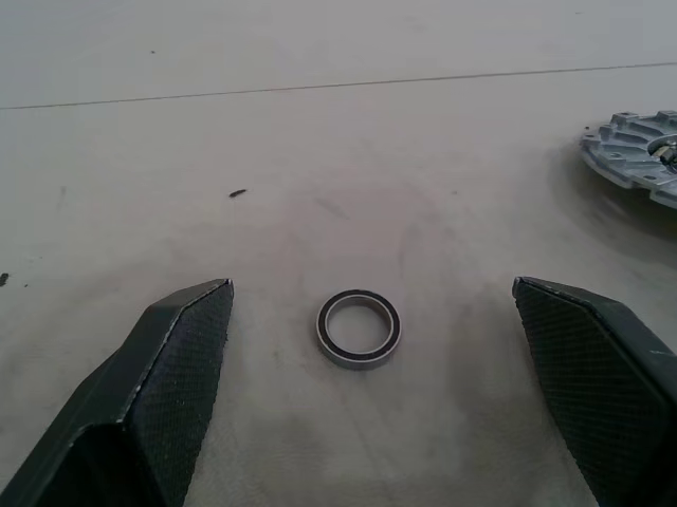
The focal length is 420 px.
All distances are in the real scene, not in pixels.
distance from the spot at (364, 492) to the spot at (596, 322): 5.4 cm
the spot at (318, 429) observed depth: 8.9 cm
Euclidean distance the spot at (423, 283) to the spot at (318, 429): 4.7 cm
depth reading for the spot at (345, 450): 8.7 cm
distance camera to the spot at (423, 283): 11.3 cm
